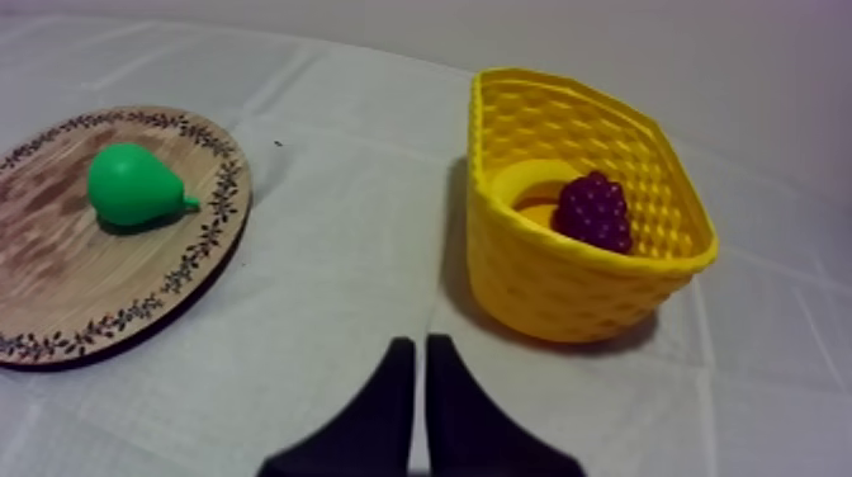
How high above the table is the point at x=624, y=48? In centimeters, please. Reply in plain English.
Its height is 9.3 centimetres.
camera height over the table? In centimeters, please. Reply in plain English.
The camera is at 26.8 centimetres.
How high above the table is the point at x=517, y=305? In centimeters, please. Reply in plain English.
It's 3.6 centimetres up.
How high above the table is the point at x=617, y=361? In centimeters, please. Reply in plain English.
It's 0.0 centimetres up.
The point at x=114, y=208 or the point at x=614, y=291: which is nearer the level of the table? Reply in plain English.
It's the point at x=114, y=208.
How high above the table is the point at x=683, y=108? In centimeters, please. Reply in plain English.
Its height is 4.6 centimetres.
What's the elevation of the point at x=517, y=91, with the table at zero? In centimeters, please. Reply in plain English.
It's 8.5 centimetres up.
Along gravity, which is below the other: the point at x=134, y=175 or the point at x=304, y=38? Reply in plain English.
It's the point at x=304, y=38.
